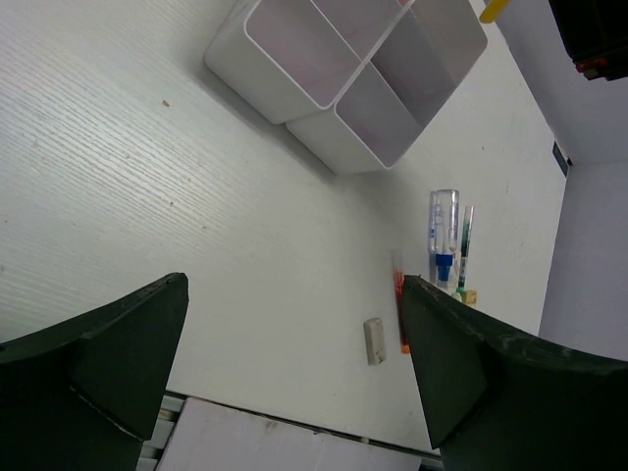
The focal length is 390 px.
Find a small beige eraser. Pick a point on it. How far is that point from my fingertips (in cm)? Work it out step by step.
Where the fingertips would meet: pixel (292, 282), depth ≈ 14.9 cm
Small beige eraser: pixel (374, 326), depth ≈ 45.9 cm
Forward = object depth - fingertip depth = 45.9 - 14.9 = 31.0 cm
Right of the fingertips ≈ 8.6 cm
Down from the fingertips ≈ 8.7 cm
Distance = √(forward² + right² + down²) = √(31.0² + 8.6² + 8.7²) = 33.3 cm
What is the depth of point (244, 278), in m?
0.356
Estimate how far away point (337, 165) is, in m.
0.406
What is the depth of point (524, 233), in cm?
75.5
